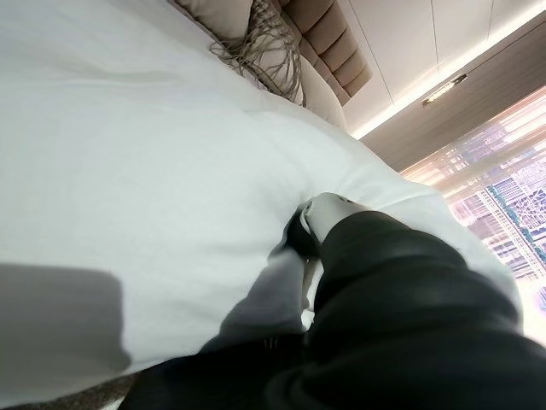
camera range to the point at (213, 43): 76.1 cm
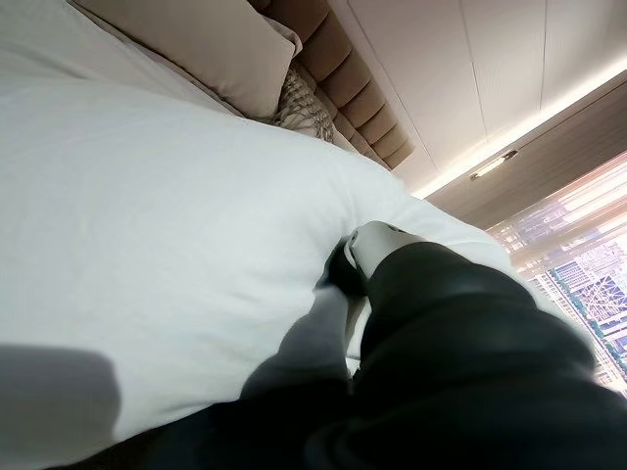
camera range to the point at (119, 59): 52.5 cm
